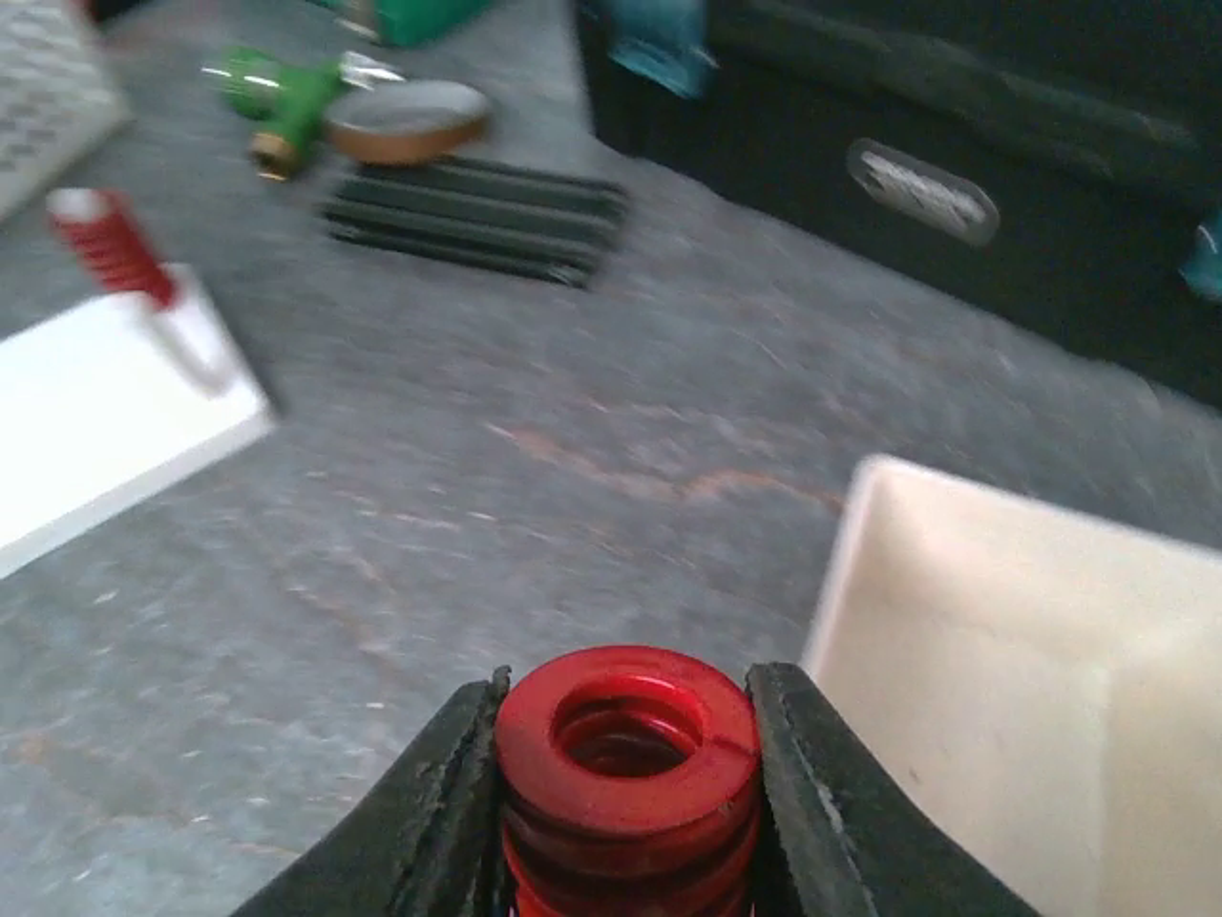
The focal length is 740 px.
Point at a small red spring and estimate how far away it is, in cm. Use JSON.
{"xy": [90, 220], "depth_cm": 31.3}
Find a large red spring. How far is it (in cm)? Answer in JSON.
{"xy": [625, 744], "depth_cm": 9.2}
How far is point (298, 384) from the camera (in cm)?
34.4
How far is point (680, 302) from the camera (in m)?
0.355
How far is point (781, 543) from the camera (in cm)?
28.3
